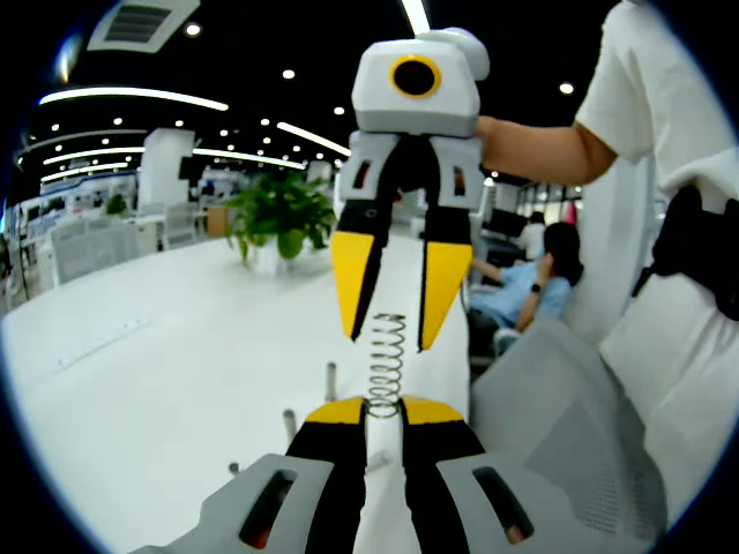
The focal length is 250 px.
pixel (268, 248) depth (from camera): 0.654 meters.
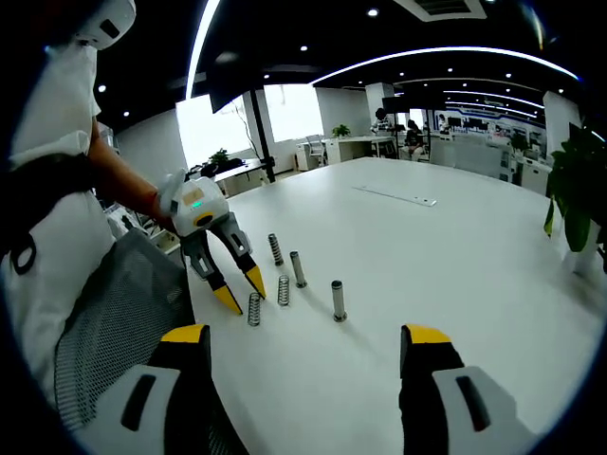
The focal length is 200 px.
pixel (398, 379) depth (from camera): 0.142 meters.
